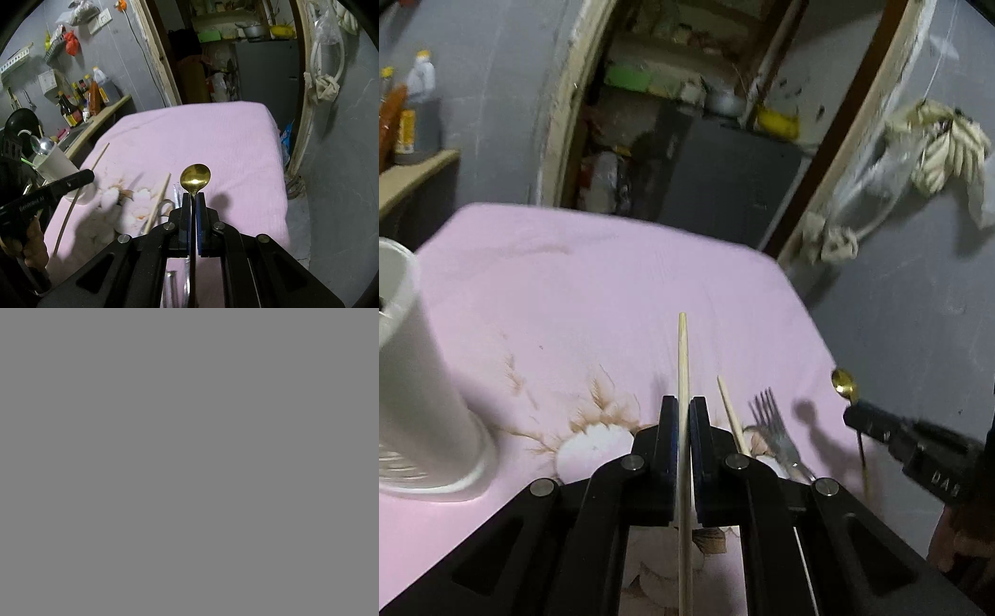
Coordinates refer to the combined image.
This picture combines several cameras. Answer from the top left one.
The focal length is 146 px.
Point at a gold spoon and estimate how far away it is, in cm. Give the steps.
Position in the image: (195, 176)
Edges: (185, 189), (205, 165)
Span in pixels = sqrt((205 - 185)^2 + (189 - 165)^2) = 31 px
Physical span ≈ 3.0 cm
Depth = focal length * physical span / span in pixels = 146 * 3.0 / 31 = 14.1 cm
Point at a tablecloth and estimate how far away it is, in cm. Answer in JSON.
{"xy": [224, 146], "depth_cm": 24.1}
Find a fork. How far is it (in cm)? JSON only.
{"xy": [176, 192], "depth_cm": 20.3}
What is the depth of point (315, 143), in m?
0.604
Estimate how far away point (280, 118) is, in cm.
96.1
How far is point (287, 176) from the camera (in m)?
0.901
